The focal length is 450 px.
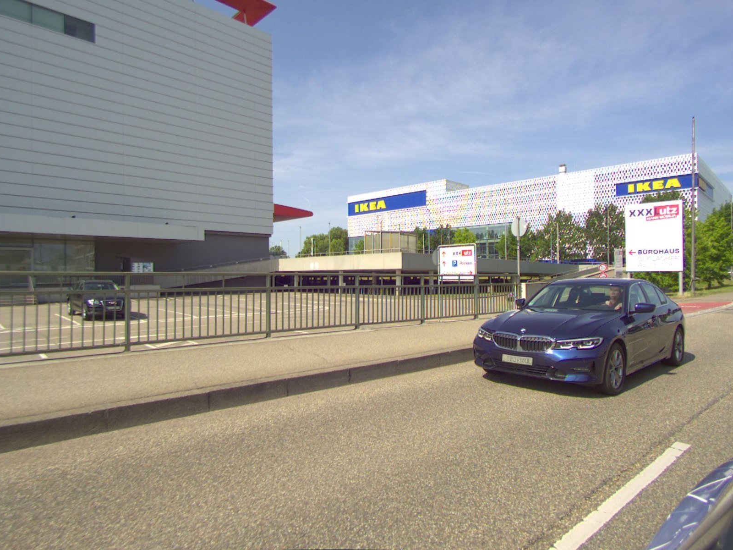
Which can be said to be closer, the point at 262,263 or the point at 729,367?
the point at 729,367

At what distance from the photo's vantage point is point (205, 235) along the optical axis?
4424 cm

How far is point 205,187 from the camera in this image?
143 feet

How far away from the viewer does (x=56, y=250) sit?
34.8m

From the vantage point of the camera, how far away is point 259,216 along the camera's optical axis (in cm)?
4793

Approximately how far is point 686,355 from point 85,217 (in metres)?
40.3

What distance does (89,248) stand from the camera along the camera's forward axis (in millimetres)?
36535

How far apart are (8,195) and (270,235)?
2367 centimetres

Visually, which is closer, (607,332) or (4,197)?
(607,332)

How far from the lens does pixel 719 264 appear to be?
176 ft

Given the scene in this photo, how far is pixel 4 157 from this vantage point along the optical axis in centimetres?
3196

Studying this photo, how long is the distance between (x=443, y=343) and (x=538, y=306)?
1731mm

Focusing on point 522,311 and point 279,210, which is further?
point 279,210

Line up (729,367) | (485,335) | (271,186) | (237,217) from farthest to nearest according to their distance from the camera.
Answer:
(271,186) → (237,217) → (729,367) → (485,335)

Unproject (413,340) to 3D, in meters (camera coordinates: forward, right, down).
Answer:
(8.55, 0.86, 1.17)

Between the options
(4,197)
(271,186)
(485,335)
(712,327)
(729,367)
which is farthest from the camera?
(271,186)

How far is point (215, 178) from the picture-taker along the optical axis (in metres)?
44.2

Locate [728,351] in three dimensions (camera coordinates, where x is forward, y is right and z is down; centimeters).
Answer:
(930, 696, 141)

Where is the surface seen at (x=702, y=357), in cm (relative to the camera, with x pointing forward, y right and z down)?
(854, 596, 141)

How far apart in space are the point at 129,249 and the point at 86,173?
7019 mm

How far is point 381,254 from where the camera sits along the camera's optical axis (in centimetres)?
3782

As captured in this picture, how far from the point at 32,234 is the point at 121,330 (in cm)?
2602

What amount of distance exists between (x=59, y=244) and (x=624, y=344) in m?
40.4
